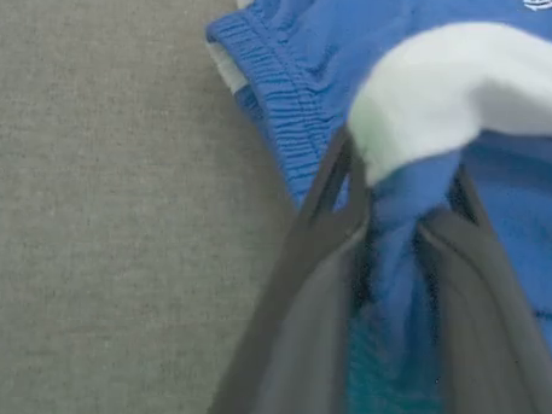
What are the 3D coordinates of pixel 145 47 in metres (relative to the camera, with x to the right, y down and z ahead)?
(-0.054, -0.066, 0.247)

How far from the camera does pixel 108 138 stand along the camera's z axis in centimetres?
21.8

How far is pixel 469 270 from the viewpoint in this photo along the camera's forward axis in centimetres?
7.9

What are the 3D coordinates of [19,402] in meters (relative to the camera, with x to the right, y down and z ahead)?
(-0.063, 0.048, 0.168)

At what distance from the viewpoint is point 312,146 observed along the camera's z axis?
189 mm

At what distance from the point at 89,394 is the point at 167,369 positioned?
0.020 meters

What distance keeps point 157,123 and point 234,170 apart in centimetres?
3.5

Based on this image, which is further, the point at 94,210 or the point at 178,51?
the point at 178,51

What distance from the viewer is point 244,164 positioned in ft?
0.719

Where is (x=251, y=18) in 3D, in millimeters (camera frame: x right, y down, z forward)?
(-10, -72, 224)

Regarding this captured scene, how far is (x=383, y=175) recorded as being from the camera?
9.5cm

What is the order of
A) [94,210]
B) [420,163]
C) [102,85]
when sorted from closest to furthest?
[420,163] < [94,210] < [102,85]

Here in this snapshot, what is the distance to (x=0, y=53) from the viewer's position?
0.234m

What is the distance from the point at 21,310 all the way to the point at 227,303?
0.182 ft

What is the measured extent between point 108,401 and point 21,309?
0.117 feet

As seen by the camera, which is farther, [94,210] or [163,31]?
[163,31]

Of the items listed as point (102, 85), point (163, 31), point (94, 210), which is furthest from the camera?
point (163, 31)

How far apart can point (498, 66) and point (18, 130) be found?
16.9 cm

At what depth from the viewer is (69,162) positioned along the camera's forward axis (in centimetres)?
21.0

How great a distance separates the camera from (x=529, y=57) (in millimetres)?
106

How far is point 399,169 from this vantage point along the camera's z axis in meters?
0.094

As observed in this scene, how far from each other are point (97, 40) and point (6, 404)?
14.0 centimetres
